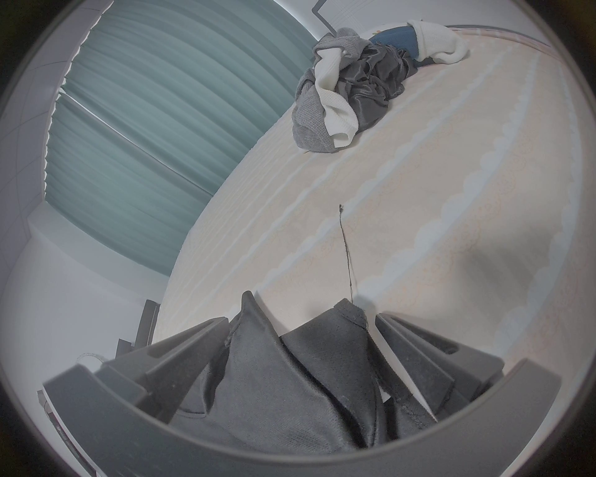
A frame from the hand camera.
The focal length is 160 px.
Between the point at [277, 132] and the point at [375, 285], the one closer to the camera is the point at [375, 285].
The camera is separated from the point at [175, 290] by 62.1 cm.
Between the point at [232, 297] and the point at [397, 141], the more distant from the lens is the point at [232, 297].
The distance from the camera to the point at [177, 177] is 130.4 cm.
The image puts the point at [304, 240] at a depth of 17.6 cm.
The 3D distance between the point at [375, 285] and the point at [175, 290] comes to 83.9 cm.
